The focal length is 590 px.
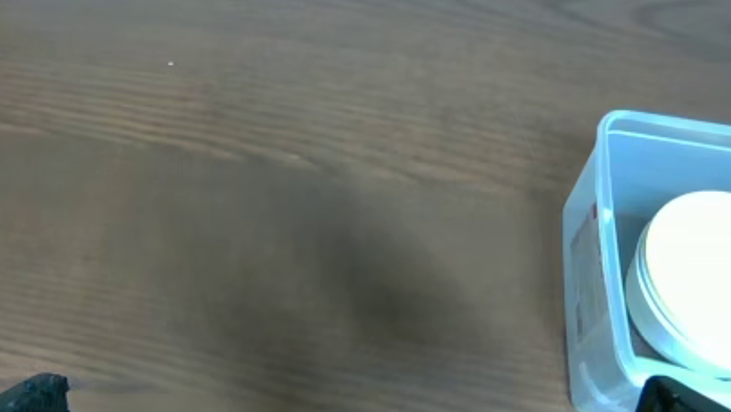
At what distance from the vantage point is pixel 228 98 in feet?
1.606

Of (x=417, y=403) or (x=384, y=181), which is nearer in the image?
(x=417, y=403)

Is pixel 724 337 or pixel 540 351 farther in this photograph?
pixel 540 351

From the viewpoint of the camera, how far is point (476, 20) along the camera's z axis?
1.878 ft

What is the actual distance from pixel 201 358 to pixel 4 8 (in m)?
0.396

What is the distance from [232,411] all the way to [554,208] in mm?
278

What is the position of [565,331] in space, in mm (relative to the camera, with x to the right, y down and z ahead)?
(135, 86, 405)

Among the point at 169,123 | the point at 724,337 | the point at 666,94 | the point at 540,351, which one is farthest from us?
the point at 666,94

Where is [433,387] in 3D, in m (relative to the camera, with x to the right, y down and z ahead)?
(0.042, 0.115, 0.374)

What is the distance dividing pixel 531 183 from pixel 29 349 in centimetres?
37.5

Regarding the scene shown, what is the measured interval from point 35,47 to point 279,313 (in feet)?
1.097

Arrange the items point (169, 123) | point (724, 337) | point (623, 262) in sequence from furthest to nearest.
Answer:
point (169, 123), point (623, 262), point (724, 337)

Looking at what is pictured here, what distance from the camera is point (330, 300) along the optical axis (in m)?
0.399

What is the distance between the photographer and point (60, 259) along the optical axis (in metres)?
0.395

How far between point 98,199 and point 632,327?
389mm

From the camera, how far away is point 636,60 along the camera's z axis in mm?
561

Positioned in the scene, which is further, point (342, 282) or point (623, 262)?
point (623, 262)

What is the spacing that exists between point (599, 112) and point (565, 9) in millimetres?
138

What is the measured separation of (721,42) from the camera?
1.924 ft

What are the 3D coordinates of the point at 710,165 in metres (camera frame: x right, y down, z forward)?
(0.232, -0.028, 0.403)

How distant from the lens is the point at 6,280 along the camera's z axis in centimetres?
38.3

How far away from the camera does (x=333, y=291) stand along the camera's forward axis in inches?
15.87

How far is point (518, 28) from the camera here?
0.573 metres
